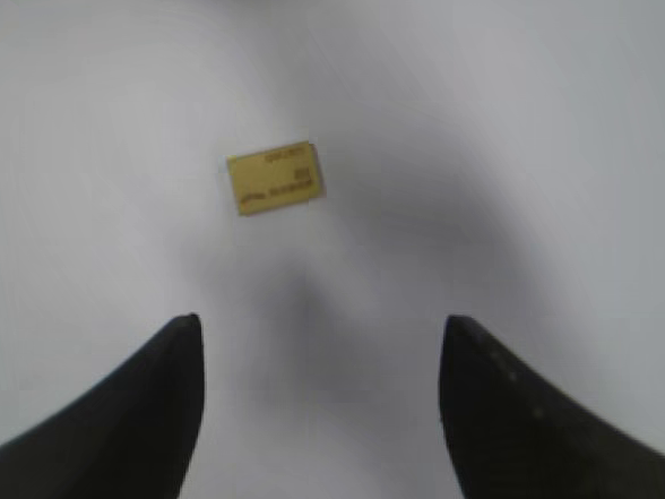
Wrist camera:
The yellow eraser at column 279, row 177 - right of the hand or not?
No
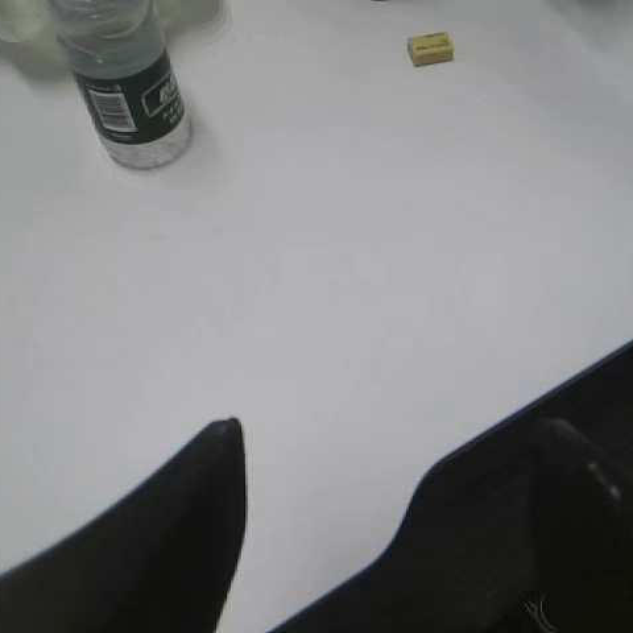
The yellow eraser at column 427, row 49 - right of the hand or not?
Yes
